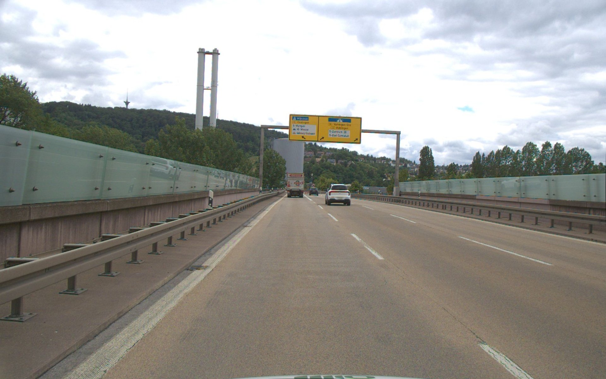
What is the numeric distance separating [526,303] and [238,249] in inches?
280

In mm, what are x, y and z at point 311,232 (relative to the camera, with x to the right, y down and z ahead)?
(128, 1489, 17207)

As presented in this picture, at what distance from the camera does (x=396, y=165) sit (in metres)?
56.6

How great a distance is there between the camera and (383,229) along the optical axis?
61.7ft

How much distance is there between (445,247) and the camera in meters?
13.6

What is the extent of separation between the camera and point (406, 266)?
10138 millimetres

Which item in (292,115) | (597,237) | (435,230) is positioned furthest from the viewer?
(292,115)

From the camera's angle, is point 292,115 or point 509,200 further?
point 292,115

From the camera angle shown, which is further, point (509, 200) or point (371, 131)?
point (371, 131)

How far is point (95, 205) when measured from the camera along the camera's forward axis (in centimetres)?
942

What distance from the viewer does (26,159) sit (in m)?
6.96

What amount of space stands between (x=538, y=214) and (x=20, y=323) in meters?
20.1

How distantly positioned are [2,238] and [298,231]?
37.5 feet

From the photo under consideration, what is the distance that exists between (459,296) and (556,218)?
14.3m

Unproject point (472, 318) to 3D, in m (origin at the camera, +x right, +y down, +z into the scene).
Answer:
(1.99, 1.52, 6.16)

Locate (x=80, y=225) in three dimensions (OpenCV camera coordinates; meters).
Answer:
(-4.06, 0.67, 9.08)

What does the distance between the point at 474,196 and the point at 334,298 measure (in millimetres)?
26711

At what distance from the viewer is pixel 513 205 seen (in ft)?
87.0

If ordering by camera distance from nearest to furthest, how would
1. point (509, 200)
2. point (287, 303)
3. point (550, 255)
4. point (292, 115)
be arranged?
point (287, 303), point (550, 255), point (509, 200), point (292, 115)

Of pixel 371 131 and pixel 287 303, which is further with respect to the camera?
pixel 371 131

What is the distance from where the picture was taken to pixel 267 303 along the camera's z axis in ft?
22.3

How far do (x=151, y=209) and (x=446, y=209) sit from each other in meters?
25.3

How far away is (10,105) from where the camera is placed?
50.3 m
